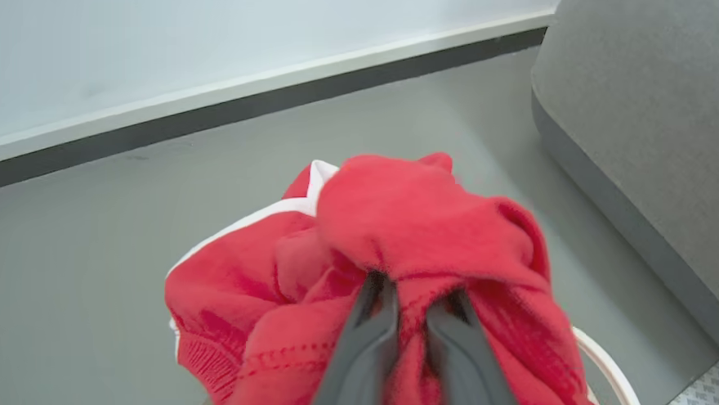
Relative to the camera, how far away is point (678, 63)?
33.4cm

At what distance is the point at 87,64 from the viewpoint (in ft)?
1.674

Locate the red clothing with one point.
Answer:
(420, 224)

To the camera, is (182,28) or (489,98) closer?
(182,28)

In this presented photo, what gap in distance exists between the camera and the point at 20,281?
0.488 m

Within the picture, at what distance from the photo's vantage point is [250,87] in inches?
23.88

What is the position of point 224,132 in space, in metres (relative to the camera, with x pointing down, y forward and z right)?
(-0.104, 0.635, -0.202)

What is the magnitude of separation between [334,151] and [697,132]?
1.460ft

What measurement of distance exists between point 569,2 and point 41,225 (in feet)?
2.290

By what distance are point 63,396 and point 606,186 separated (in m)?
0.642

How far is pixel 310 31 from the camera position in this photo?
23.16 inches

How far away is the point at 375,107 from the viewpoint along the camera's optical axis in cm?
67.4

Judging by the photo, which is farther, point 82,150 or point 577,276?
point 82,150

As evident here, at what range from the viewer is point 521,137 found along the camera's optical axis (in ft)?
2.080

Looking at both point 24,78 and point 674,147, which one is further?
point 24,78

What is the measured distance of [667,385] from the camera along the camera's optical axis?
1.304 feet

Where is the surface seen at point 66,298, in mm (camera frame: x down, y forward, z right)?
(111, 477, -336)

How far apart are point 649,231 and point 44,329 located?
68.4 cm
